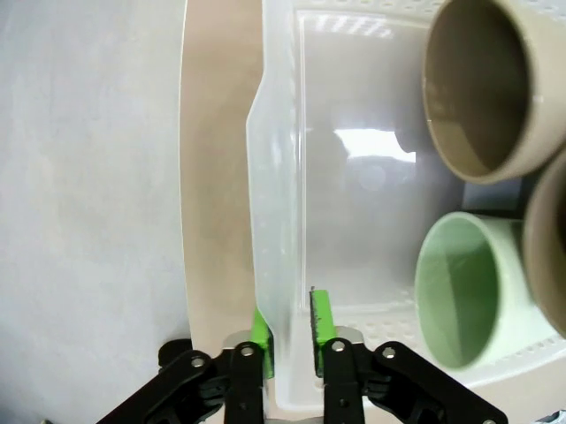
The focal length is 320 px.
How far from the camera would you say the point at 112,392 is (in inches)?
59.75

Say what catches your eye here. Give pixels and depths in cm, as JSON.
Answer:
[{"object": "mint cup", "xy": [463, 291], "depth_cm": 17.0}, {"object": "tan cup", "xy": [491, 87], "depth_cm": 12.8}]

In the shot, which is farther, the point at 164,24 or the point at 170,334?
the point at 170,334

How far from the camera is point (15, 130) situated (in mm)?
996

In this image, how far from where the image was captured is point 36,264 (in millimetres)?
1221

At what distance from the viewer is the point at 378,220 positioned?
7.50 inches

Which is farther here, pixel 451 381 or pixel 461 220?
pixel 461 220

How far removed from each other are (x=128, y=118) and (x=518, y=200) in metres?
1.12

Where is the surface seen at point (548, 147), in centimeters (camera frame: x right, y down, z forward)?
(10.4, -2.7, 9.2)

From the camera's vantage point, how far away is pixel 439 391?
0.07m

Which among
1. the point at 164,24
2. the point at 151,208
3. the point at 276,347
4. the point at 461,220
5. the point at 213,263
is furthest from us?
the point at 151,208

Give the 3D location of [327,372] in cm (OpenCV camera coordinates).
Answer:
(1.4, 4.7, 8.8)

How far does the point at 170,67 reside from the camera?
926mm

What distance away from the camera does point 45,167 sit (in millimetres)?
1056

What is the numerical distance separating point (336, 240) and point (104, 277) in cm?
132.7

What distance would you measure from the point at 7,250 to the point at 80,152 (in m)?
0.78

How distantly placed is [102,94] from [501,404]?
1315 mm

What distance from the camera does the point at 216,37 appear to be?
0.15 meters
